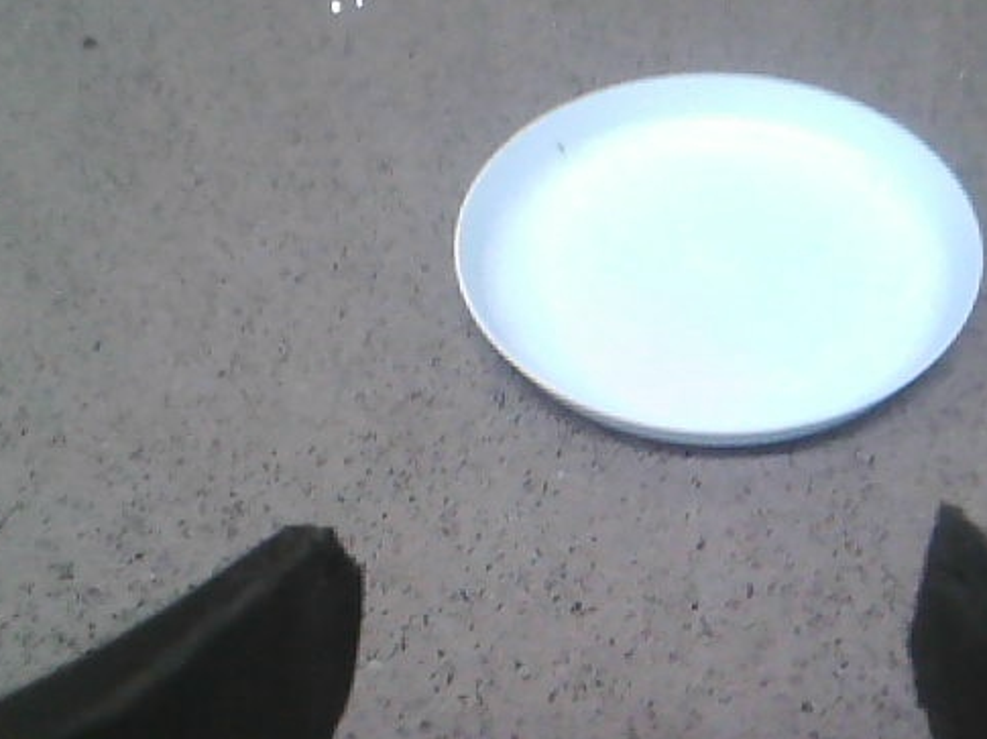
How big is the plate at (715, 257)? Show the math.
Physical size ≈ 18.0 cm
Edge pixels: (456, 259), (981, 259)
Size in pixels = 981 − 456 = 525 px
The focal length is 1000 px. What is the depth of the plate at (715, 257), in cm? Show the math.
Depth = focal length × physical size / size in pixels = 1000 × 18.0 / 525 = 34.3 cm
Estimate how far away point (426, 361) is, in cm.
34.3
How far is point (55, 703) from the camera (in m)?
0.07
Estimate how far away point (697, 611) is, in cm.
28.2
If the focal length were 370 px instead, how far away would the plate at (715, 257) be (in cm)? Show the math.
Depth = focal length × physical size / size in pixels = 370 × 18.0 / 525 = 12.7 cm
